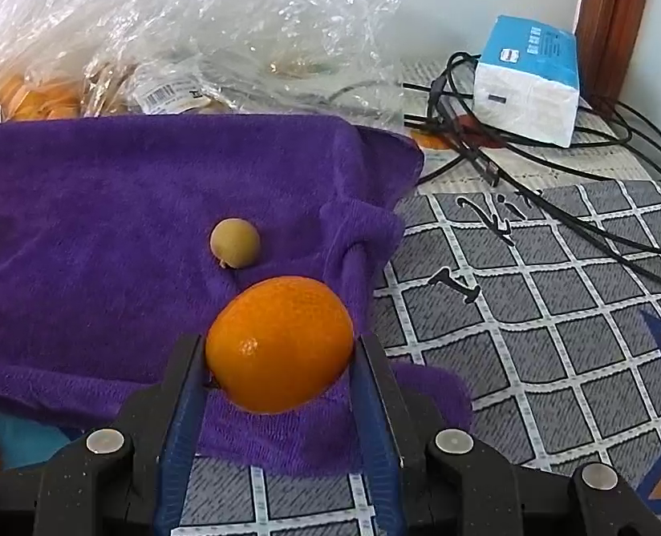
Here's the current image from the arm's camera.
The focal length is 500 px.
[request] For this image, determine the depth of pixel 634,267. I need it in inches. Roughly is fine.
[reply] 11 in
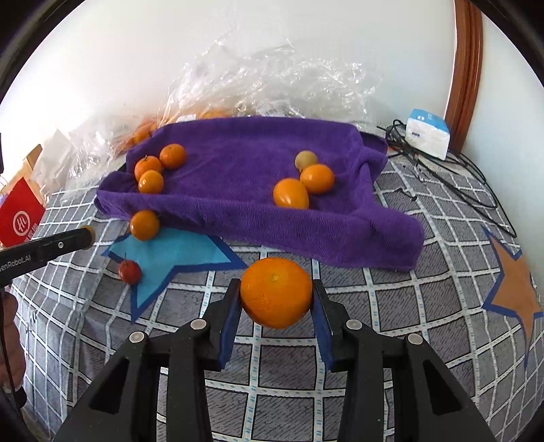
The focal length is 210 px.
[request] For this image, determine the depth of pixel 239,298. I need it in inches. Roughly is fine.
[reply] 4 in
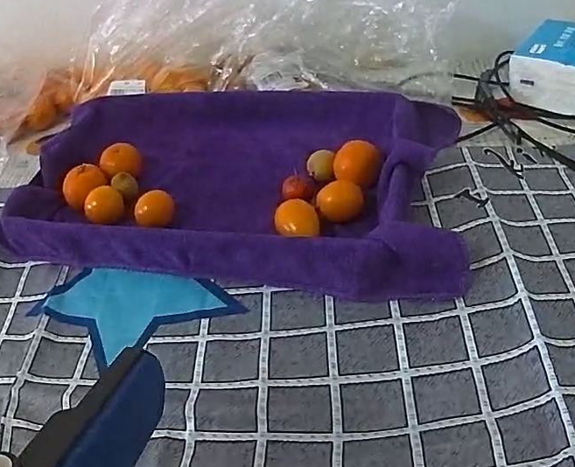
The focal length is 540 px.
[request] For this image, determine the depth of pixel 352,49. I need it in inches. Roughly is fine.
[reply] 22 in
